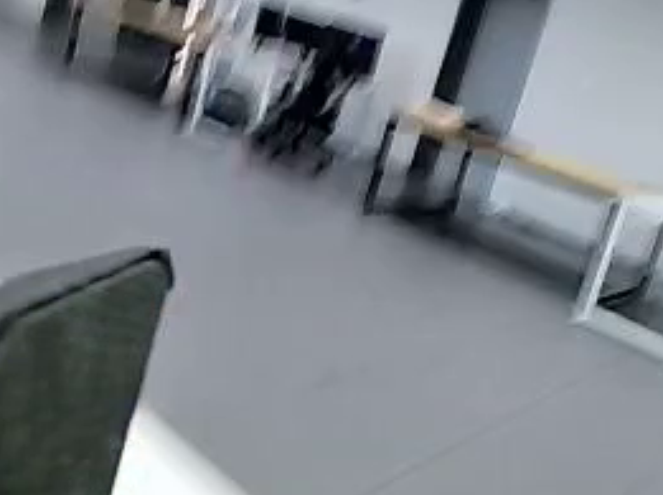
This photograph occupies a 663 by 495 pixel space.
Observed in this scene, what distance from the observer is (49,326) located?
0.079 metres

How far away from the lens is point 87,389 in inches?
3.43

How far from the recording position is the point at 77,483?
3.42 inches

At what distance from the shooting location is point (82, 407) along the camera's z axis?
86 mm
